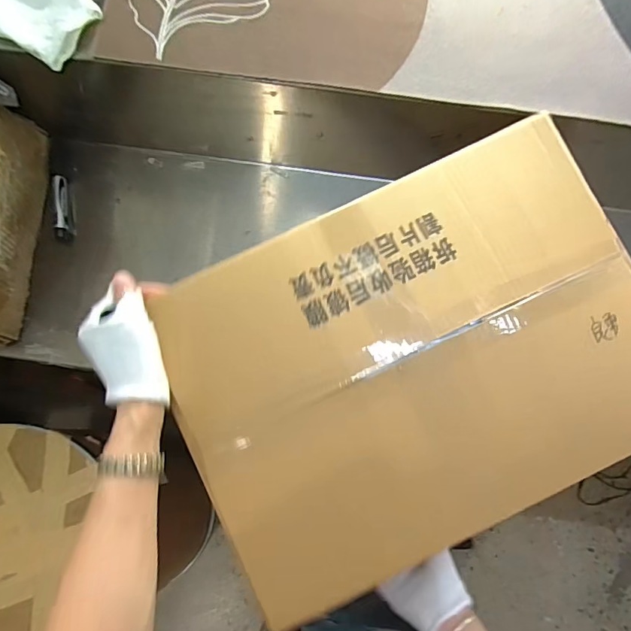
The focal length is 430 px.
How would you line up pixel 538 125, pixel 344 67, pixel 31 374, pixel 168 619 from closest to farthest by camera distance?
pixel 538 125
pixel 344 67
pixel 168 619
pixel 31 374

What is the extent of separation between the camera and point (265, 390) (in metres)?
0.37

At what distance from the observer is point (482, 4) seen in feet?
1.55

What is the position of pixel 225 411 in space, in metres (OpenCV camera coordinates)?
(-0.076, 0.088, 0.373)

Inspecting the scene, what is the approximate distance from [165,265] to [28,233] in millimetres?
169

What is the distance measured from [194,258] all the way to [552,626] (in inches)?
51.21

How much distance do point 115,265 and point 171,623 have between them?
103.1 cm

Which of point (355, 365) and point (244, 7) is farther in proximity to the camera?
point (244, 7)

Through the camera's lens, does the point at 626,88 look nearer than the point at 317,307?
No

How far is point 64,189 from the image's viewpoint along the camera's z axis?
2.074 feet

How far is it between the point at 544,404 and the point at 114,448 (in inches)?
14.28

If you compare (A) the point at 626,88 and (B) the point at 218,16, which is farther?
(B) the point at 218,16

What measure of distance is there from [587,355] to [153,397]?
0.38 metres

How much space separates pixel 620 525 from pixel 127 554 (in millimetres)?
1350

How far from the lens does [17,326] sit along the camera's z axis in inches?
22.83

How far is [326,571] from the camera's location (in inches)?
13.16

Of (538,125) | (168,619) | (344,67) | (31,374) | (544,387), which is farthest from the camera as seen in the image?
(31,374)

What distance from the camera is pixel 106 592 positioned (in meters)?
0.29

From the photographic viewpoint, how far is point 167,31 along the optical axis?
0.50m

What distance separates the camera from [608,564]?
105.4 centimetres

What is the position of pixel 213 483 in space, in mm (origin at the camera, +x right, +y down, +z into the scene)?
(-87, 151, 366)

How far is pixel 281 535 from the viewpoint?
340mm

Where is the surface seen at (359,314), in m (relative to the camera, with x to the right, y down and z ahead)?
(0.042, 0.004, 0.378)
